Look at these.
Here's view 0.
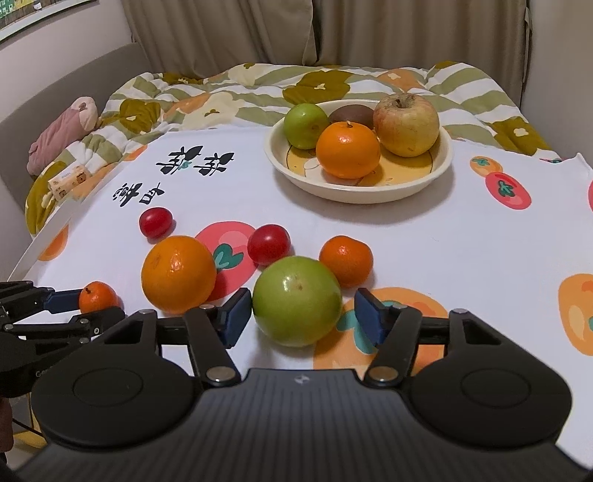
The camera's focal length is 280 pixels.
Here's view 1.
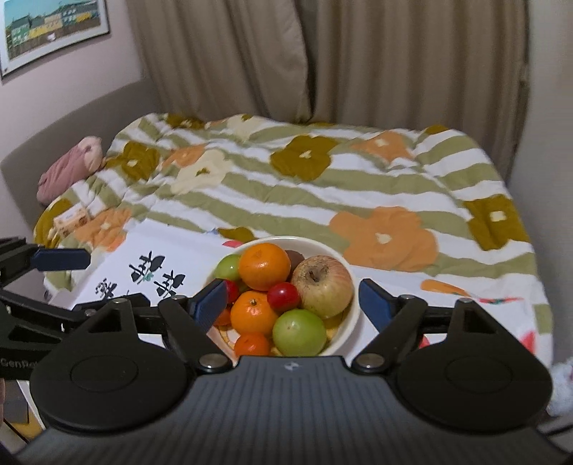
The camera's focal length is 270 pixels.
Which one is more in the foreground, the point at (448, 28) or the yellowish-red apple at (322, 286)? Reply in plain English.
The yellowish-red apple at (322, 286) sits closer.
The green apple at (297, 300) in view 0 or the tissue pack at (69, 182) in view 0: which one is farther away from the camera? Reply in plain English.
The tissue pack.
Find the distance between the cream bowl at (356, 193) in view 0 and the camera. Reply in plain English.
Roughly 8.4 inches.
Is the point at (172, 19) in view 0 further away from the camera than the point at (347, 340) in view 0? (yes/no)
yes
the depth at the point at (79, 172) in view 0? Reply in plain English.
Roughly 27.6 inches.
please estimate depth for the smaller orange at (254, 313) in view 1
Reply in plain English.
The depth is 10.6 inches.
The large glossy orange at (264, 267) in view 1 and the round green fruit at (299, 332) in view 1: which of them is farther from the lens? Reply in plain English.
The large glossy orange is the farther one.
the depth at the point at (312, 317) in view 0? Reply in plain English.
I'd say 4.9 inches.
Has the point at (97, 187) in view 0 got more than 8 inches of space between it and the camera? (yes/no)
yes
